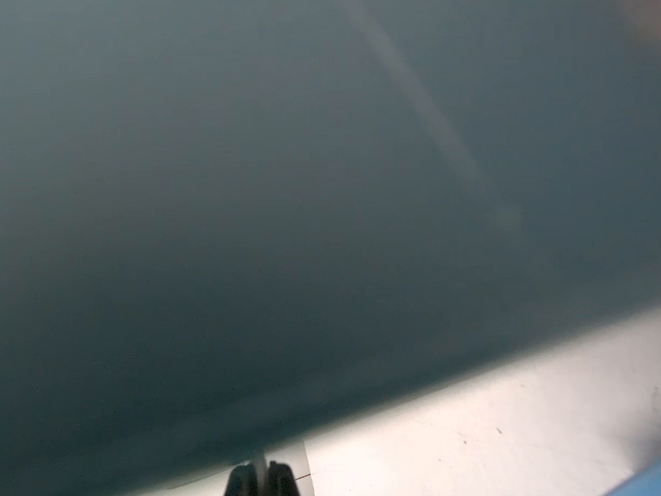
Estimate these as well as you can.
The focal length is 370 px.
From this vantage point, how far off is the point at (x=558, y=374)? The point at (x=558, y=374) is at a depth of 0.139 meters.
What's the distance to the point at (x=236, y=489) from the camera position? In this image, the depth of the point at (x=236, y=489) is roughly 0.073 meters.
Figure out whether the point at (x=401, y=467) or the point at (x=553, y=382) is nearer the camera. In the comparison between the point at (x=553, y=382) and the point at (x=401, y=467), the closer to the camera is the point at (x=553, y=382).
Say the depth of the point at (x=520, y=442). From where the picture was taken, the point at (x=520, y=442) is about 0.158 meters away.
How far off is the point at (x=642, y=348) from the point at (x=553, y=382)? A straight line from the point at (x=553, y=382) to the point at (x=642, y=348) would be 0.032 meters long.
